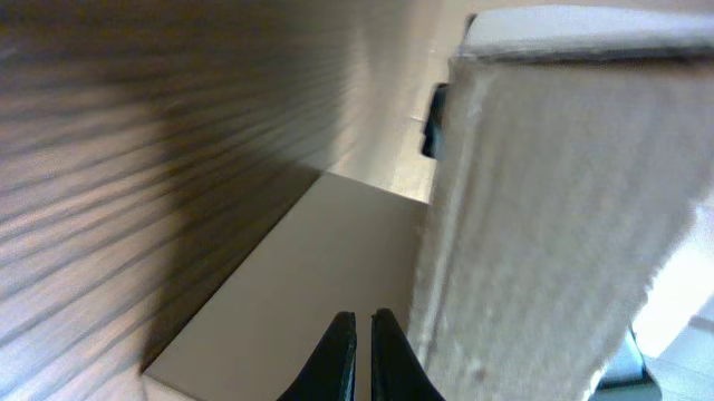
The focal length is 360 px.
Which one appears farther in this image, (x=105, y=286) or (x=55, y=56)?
(x=105, y=286)

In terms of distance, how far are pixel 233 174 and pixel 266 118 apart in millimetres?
33

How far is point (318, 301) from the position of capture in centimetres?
18.2

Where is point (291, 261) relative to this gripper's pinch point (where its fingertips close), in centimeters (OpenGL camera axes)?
(-3.7, 0.0, -10.9)

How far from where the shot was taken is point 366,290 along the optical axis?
19.2cm

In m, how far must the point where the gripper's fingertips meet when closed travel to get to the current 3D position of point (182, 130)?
0.09

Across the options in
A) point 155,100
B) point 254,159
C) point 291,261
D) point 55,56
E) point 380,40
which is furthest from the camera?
point 380,40

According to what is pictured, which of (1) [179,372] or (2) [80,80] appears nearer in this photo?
(2) [80,80]

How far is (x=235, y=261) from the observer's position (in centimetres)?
19.3

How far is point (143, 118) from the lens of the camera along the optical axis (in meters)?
0.10

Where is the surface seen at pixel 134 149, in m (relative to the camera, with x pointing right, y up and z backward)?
(-0.065, 0.015, -0.104)

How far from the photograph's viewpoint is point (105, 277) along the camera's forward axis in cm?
10.8

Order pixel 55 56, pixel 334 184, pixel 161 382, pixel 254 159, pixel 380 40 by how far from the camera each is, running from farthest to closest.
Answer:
pixel 380 40
pixel 334 184
pixel 254 159
pixel 161 382
pixel 55 56

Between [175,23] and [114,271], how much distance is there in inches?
3.01

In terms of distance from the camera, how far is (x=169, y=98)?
0.361 ft

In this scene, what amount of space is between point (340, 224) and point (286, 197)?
0.04 m

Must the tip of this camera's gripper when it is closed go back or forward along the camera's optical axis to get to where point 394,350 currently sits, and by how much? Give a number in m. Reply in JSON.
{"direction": "back", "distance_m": 0.024}

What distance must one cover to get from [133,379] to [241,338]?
42 mm

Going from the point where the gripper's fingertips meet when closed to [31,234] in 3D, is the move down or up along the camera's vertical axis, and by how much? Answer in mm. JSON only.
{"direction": "up", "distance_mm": 26}

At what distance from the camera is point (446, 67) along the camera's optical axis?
0.79 m

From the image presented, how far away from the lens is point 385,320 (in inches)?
3.39

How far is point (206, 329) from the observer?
0.526ft

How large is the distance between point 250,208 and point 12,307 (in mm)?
111

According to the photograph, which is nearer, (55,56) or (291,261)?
(55,56)

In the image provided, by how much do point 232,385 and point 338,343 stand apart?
0.298 ft

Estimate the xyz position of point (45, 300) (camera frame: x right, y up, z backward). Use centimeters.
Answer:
(-8.0, -2.5, -9.1)

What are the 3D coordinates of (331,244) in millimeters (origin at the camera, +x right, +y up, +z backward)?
(-17, -27, -222)
